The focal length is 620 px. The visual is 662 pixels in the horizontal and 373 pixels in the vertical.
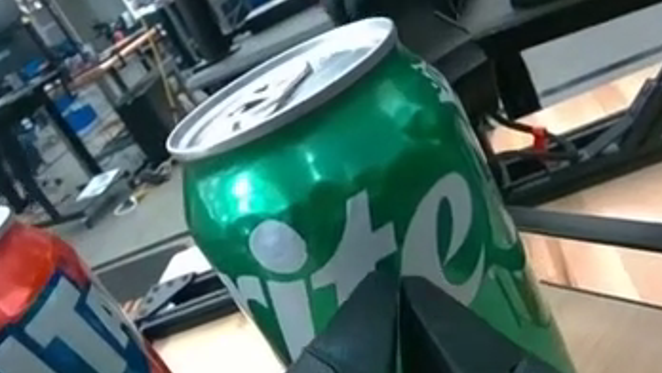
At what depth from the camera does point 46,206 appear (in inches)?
158.55

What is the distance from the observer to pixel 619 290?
15.83 inches

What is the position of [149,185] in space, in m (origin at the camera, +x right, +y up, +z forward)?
(-1.180, 0.005, 4.024)

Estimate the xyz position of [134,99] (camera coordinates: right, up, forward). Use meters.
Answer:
(-1.280, 0.562, 4.032)

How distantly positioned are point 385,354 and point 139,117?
4225 mm

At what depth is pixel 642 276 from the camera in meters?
0.403

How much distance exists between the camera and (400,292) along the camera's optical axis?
0.098m

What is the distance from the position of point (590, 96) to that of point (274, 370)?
0.415 m

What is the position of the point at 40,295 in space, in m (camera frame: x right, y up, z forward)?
(-0.068, -0.026, 0.144)

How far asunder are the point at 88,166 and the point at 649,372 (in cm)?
449.1

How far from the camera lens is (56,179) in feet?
14.365

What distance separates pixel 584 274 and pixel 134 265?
2.872m

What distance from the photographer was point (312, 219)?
10.8 centimetres

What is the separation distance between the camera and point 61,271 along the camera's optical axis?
152mm

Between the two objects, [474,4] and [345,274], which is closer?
[345,274]

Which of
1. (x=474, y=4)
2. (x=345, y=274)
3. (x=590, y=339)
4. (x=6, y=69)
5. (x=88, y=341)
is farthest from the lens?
(x=6, y=69)

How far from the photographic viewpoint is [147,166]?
13.634 ft

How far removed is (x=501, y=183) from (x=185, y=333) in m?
0.342

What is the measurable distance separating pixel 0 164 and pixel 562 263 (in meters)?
3.998

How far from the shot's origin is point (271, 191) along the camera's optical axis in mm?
110

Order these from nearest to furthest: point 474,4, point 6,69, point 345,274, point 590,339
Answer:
point 345,274 < point 590,339 < point 474,4 < point 6,69

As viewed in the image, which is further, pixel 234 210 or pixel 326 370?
pixel 234 210
